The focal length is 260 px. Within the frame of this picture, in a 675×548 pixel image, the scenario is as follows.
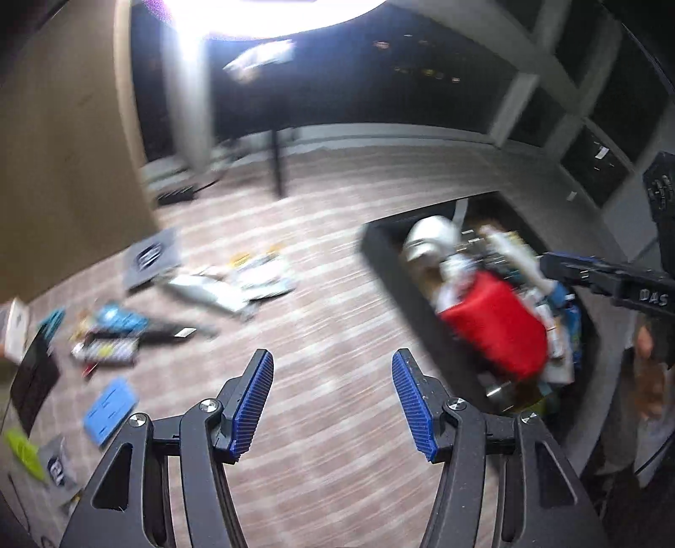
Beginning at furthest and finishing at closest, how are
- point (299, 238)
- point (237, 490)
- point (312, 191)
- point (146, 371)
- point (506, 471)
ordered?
point (312, 191)
point (299, 238)
point (146, 371)
point (237, 490)
point (506, 471)

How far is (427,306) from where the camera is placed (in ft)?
0.779

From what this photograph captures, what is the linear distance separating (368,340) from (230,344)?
12.9 centimetres

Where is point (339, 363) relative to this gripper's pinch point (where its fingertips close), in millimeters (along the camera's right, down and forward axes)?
(6, 37, 97)

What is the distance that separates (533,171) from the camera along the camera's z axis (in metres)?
0.629

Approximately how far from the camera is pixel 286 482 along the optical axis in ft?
0.542

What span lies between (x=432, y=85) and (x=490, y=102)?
278mm

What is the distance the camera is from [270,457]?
6.89 inches

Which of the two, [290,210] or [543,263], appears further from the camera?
[290,210]

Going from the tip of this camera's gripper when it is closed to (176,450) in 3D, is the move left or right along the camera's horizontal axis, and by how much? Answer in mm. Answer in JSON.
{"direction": "left", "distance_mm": 49}

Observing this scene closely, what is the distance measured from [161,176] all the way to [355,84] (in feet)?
1.281

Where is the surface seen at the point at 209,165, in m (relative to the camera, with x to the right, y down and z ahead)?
(-0.197, -0.192, 0.348)

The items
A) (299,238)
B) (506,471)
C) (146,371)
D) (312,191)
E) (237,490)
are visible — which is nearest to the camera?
(506,471)

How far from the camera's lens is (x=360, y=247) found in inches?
11.80

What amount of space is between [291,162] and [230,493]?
16.89 inches

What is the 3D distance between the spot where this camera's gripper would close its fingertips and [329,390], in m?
0.101

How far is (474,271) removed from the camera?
0.244m

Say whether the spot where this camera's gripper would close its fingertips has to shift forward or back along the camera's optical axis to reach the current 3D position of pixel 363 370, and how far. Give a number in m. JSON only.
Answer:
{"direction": "forward", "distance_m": 0.097}

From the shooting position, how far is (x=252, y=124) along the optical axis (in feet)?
1.175

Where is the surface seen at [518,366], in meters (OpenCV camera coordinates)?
(0.170, 0.075, 0.184)

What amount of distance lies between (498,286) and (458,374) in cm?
9.6

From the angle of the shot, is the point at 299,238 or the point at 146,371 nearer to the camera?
the point at 146,371

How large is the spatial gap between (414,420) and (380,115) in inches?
23.35

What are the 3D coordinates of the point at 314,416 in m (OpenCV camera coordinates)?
(-0.016, 0.111, 0.200)

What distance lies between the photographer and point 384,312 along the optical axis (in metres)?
0.263

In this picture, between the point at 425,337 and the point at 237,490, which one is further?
the point at 425,337

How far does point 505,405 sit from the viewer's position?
0.189 m
